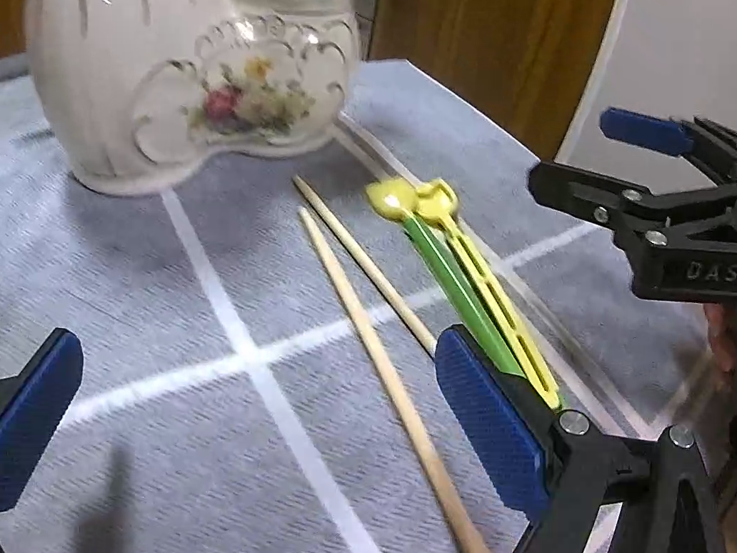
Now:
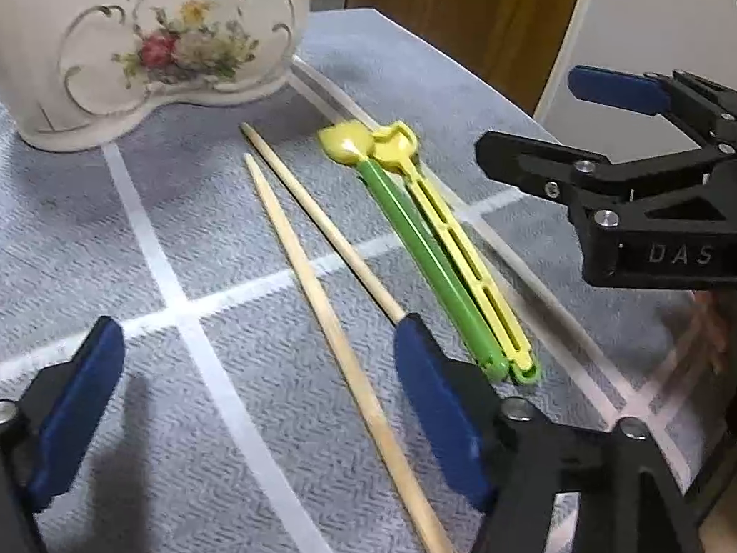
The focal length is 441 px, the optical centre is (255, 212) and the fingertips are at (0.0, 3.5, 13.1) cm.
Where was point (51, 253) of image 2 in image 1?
[118, 298]
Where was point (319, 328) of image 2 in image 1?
[376, 373]
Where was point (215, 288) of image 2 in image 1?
[281, 336]
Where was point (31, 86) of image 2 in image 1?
[99, 133]
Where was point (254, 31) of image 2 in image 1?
[311, 90]
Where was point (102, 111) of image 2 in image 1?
[163, 159]
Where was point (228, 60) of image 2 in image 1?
[285, 116]
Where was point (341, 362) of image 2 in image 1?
[396, 403]
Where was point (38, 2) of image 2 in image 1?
[114, 52]
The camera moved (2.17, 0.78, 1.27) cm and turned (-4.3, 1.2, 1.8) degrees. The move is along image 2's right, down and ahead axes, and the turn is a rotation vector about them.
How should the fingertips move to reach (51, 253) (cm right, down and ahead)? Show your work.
In image 1: (118, 298)
Lens distortion: too large to triangulate
Depth by eye ≈ 15.9 cm
Right of the camera ≈ -8.0 cm
Down from the camera ≈ 1.6 cm
Offset = (right, down, depth) - fingertips = (-8.0, 1.6, 15.9) - (0.0, 3.5, 13.1) = (-8.0, -1.9, 2.8) cm
Between the fingers? no
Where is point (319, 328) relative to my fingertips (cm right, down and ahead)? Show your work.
In image 1: (376, 373)
Lens distortion: too large to triangulate
Depth by eye ≈ 14.2 cm
Right of the camera = (x - centre x) × depth / focal length = (319 - 255) × 14.2 / 441 = 2.1 cm
Down from the camera = (y - centre y) × depth / focal length = (328 - 212) × 14.2 / 441 = 3.7 cm
Offset = (right, down, depth) - fingertips = (2.1, 3.7, 14.2) - (0.0, 3.5, 13.1) = (2.1, 0.2, 1.1) cm
Between the fingers? maybe
